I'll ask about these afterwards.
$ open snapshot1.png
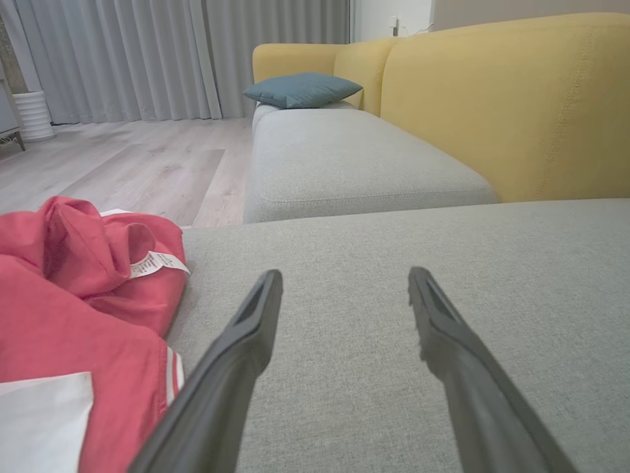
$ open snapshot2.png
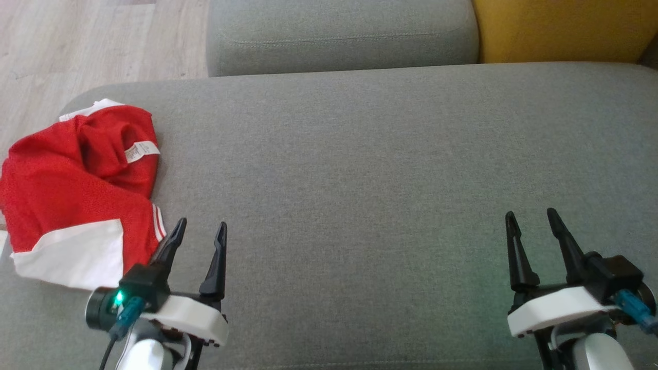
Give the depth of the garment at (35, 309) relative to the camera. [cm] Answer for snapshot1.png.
21.6 cm

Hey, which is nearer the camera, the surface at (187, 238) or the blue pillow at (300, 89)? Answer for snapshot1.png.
the surface at (187, 238)

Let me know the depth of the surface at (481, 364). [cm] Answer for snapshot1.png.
6.4 cm

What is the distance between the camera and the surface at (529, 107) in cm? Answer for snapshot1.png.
64.2 cm

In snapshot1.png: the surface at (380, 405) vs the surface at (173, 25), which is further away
the surface at (173, 25)

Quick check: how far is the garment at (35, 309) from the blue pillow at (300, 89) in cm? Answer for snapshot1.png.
163.5 cm

